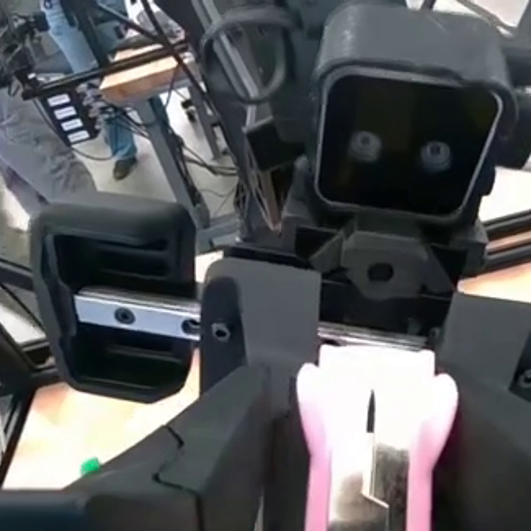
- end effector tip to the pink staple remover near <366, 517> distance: 3 centimeters
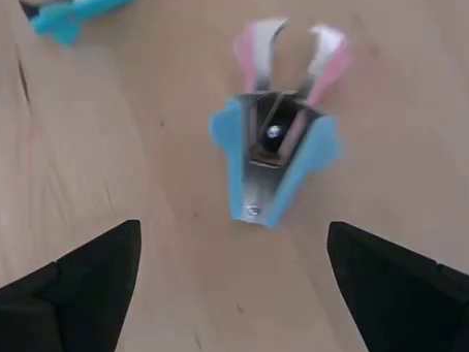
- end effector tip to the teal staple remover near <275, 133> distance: 5 centimeters
